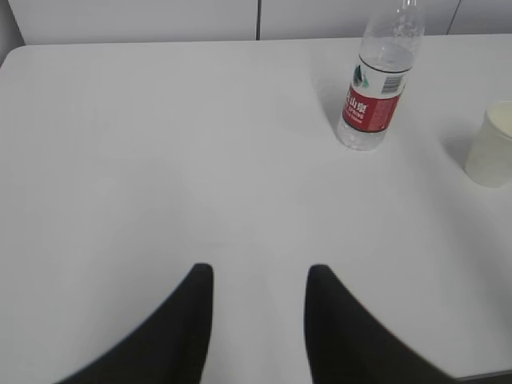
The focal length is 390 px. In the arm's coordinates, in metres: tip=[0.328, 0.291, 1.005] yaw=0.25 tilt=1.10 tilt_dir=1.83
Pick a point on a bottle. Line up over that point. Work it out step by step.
Bottle: pixel (377, 88)
Where the gripper would land: below the image
Error right in the image ≈ 0.129 m
Error up in the image ≈ 0.315 m
Image right, in the arm's axes = (cos(yaw), sin(yaw)) = (cos(0.25), sin(0.25)) = (0.969, 0.247)
Image up, in the arm's axes = (-sin(yaw), cos(yaw)) = (-0.247, 0.969)
Move = error right · image right + error up · image up = 0.129 · (0.969, 0.247) + 0.315 · (-0.247, 0.969) = (0.047, 0.337) m
New position = tip + move = (0.328, 0.291) + (0.047, 0.337) = (0.375, 0.628) m
Length of the move = √(0.047² + 0.337²) = 0.340 m
Lined up already (within 0.02 m)? 0.340 ≥ 0.02, so no
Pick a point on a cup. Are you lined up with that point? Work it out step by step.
Cup: pixel (491, 146)
Where the gripper would land: below the image
Error right in the image ≈ 0.258 m
Error up in the image ≈ 0.272 m
Image right, in the arm's axes = (cos(yaw), sin(yaw)) = (cos(0.25), sin(0.25)) = (0.969, 0.247)
Image up, in the arm's axes = (-sin(yaw), cos(yaw)) = (-0.247, 0.969)
Move = error right · image right + error up · image up = 0.258 · (0.969, 0.247) + 0.272 · (-0.247, 0.969) = (0.183, 0.327) m
New position = tip + move = (0.328, 0.291) + (0.183, 0.327) = (0.511, 0.618) m
Length of the move = √(0.183² + 0.327²) = 0.375 m
Lined up (within 0.02 m)? 0.375 ≥ 0.02, so no
